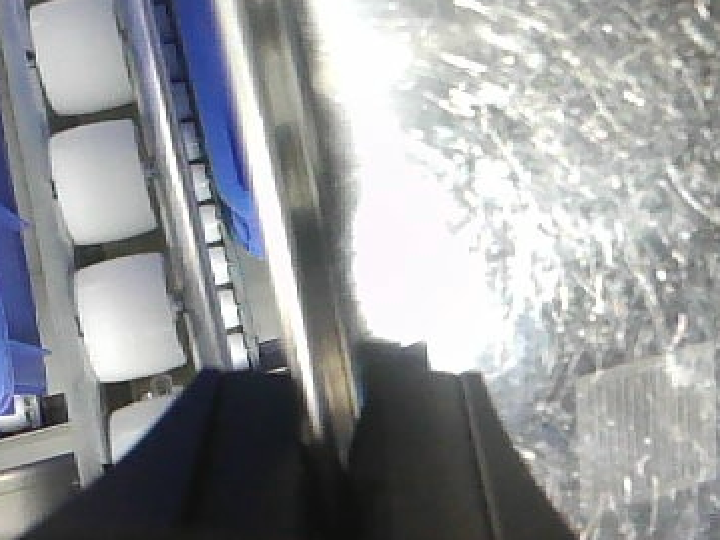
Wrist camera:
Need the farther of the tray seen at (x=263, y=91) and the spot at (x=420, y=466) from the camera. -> tray seen at (x=263, y=91)
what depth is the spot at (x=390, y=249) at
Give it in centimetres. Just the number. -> 15.0
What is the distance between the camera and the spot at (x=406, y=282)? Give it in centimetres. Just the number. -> 15.0
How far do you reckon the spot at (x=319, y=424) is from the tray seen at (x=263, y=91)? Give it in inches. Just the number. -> 1.9
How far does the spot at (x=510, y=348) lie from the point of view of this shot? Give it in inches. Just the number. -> 6.3
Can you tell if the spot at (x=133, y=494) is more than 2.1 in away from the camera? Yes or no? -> yes
